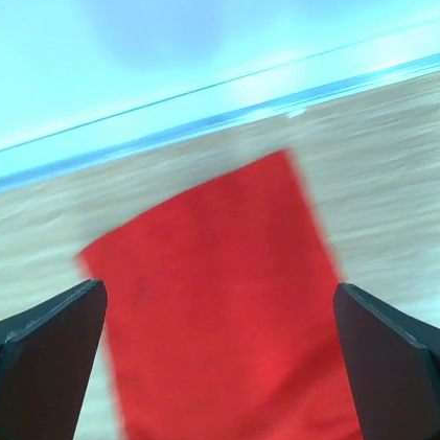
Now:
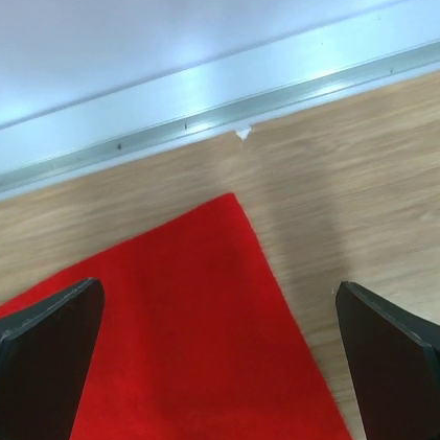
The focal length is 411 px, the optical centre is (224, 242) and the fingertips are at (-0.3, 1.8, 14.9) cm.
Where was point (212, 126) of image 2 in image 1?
[268, 111]
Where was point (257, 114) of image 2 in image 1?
[311, 100]
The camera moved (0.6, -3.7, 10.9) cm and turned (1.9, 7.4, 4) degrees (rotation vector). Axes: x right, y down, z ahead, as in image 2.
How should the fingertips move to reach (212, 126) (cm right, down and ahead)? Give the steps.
Same point in image 1: (268, 111)
Lens distortion: too large to triangulate
Depth ≈ 17.4 cm
Right of the camera = (x - centre x) · depth / focal length = (212 - 224) · 17.4 / 411 = -0.5 cm
Down from the camera = (y - centre y) · depth / focal length = (126 - 242) · 17.4 / 411 = -4.9 cm
From the fingertips = (right, down, depth) - fingertips = (-0.5, -4.9, 17.4) - (-0.3, 1.8, 14.9) = (-0.2, -6.7, 2.5) cm
Between the fingers? no
